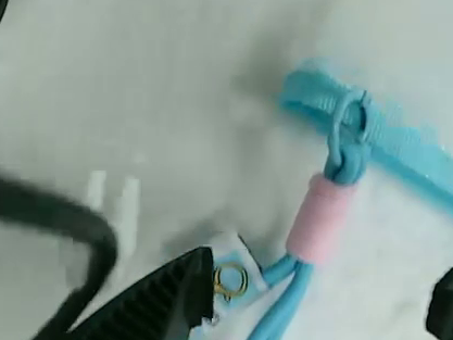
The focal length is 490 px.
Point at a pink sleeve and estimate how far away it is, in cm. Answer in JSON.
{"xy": [315, 233], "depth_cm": 16.8}
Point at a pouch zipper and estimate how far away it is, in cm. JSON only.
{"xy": [350, 118], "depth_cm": 16.4}
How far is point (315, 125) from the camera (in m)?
0.179
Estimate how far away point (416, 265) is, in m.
0.183
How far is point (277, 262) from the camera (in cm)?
17.6
